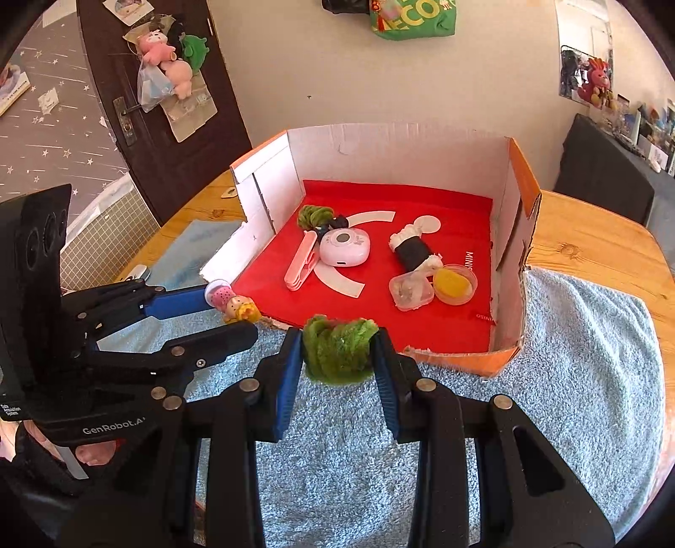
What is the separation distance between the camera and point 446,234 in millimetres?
272

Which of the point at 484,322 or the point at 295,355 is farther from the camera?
the point at 484,322

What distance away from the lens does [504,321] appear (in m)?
0.168

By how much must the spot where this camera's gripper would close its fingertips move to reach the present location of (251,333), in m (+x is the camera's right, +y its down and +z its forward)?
(-0.050, 0.000, 0.011)

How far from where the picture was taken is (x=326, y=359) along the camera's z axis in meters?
0.108

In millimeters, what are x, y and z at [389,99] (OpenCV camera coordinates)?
(252, -801, 1021)

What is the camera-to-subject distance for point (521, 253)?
0.539 ft

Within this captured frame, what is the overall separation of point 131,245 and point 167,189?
36.0 cm

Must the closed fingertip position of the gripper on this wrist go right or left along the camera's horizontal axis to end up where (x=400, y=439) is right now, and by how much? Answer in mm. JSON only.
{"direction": "right", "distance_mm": 18}

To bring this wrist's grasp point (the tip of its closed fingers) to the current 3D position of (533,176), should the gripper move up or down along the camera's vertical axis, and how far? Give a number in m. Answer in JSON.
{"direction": "up", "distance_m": 0.101}

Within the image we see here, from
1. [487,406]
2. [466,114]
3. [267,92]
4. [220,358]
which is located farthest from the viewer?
[267,92]

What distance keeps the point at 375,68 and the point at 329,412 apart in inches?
50.61

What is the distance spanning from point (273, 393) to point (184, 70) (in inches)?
57.71

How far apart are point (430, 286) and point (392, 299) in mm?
36

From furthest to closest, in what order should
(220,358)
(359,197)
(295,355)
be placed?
1. (359,197)
2. (220,358)
3. (295,355)

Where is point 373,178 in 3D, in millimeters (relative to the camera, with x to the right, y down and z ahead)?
(48, -116, 316)

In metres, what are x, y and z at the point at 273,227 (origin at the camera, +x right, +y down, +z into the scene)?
(-0.082, -0.055, 0.330)

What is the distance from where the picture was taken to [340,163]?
12.57 inches

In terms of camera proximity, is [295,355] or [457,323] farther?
[457,323]

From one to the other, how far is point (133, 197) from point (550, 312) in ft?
4.603

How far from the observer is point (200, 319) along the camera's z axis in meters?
0.259

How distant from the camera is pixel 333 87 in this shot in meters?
1.074

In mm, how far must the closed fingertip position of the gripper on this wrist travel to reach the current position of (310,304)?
113

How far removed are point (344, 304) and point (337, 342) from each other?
127mm

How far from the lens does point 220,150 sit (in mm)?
1359

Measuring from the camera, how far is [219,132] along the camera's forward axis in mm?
1303

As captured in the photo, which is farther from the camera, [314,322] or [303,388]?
[303,388]
